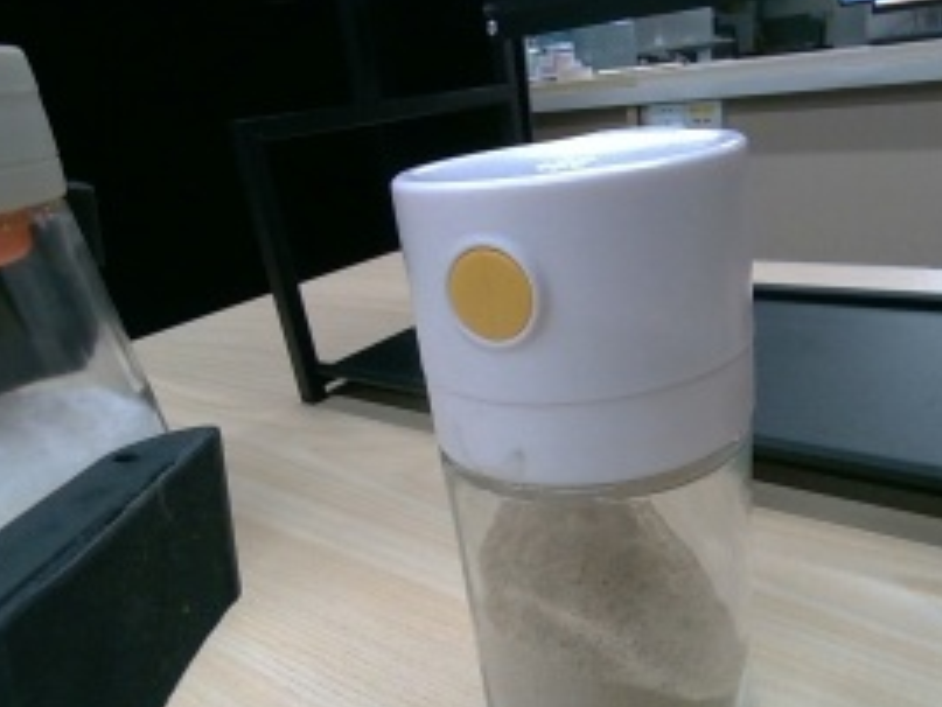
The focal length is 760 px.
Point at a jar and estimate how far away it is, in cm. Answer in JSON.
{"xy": [583, 449], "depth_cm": 11.5}
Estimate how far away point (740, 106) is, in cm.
151.9
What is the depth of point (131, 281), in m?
1.290
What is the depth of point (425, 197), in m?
0.109
